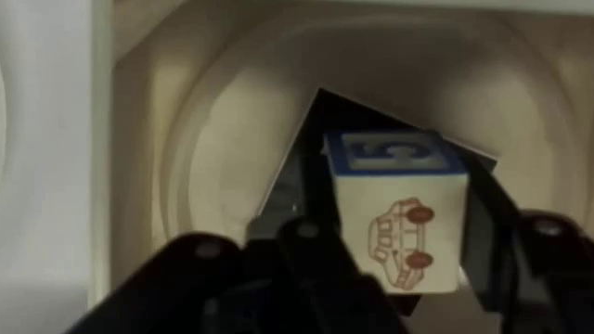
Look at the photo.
Q1. Given the surface at 170,201 and the white block at 404,238, return the one farther from the camera.
A1. surface at 170,201

Q2. From the viewpoint of this shot, is the dark flat square at 353,114 under 0.1 metres away? True or false?
A2. False.

Q3. Where along the depth axis is the surface at 571,306, counting from the camera? In m, please.
A3. 0.100

